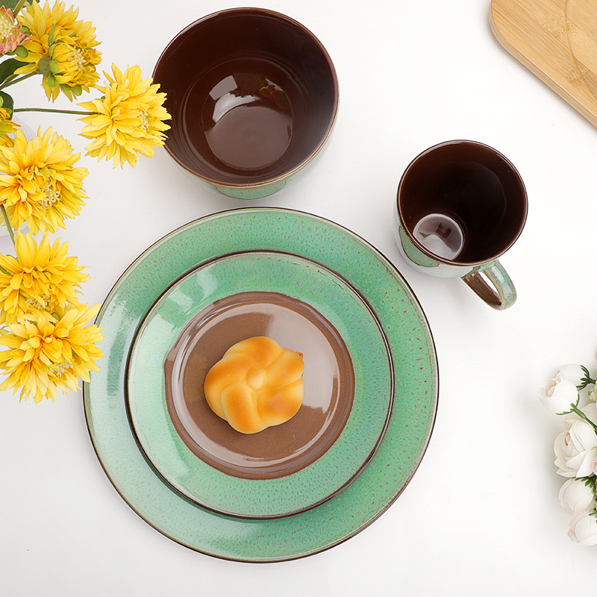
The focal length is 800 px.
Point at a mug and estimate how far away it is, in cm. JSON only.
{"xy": [461, 216], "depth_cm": 61.2}
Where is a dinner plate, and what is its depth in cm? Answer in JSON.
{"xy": [403, 404], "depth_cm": 56.5}
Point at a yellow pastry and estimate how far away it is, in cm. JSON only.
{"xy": [256, 384], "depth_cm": 56.5}
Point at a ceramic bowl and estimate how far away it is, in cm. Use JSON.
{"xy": [247, 101], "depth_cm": 60.9}
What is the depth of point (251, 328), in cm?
58.6
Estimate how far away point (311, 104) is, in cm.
59.2
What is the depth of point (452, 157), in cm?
57.1
